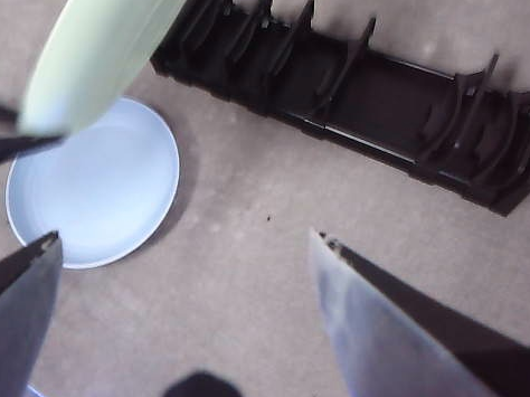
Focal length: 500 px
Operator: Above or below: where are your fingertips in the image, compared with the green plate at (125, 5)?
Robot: below
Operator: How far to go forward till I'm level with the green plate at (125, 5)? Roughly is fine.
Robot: approx. 20 centimetres
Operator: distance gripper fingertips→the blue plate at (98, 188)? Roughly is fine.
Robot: approx. 45 centimetres
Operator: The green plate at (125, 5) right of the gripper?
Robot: nope
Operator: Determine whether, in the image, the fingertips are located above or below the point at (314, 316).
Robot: above
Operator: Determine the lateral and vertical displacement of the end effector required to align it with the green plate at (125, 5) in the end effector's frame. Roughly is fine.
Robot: left: 4 centimetres, up: 4 centimetres
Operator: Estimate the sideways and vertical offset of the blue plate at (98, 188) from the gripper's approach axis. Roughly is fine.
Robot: left: 11 centimetres, down: 18 centimetres
